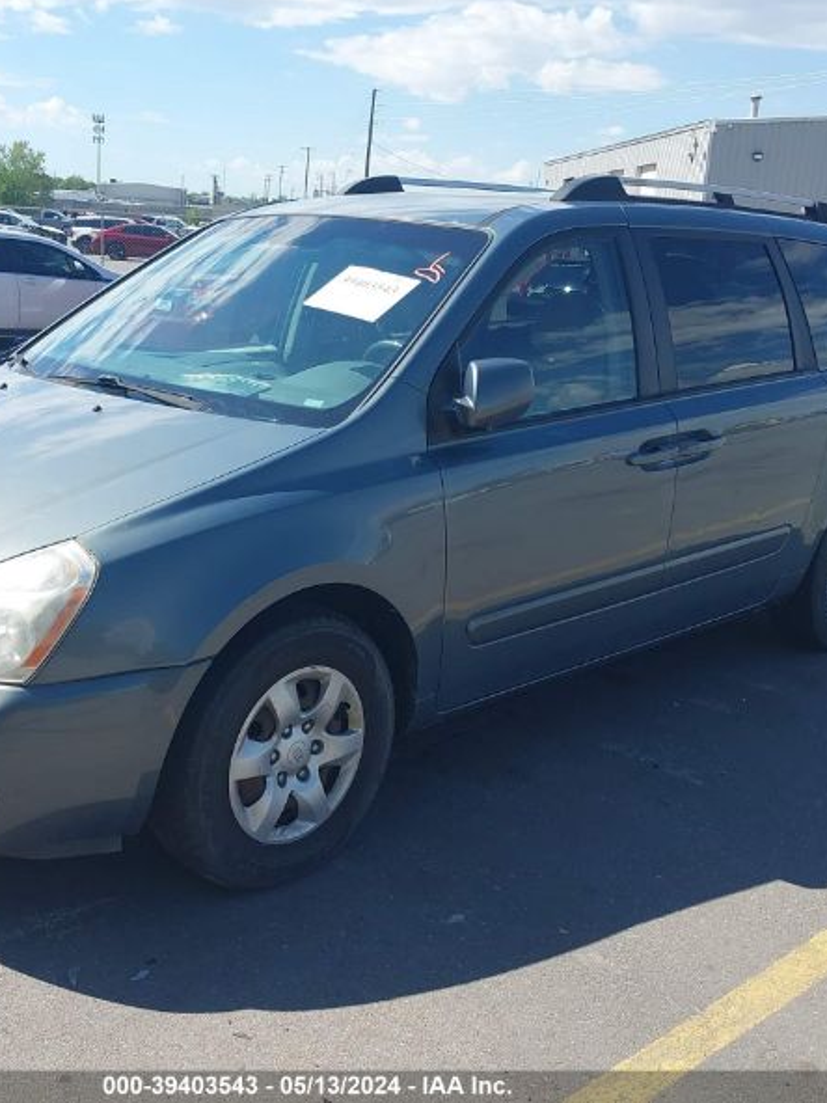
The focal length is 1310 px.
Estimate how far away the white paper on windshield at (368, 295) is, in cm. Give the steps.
Endpoints: (303, 303), (419, 280)
Actual span ~ 37.3 cm
Apparent span = sqrt((419 - 303)**2 + (303 - 280)**2) = 118 px
Depth = focal length * actual span / apparent span = 1310 * 37.3 / 118 = 414.1 cm
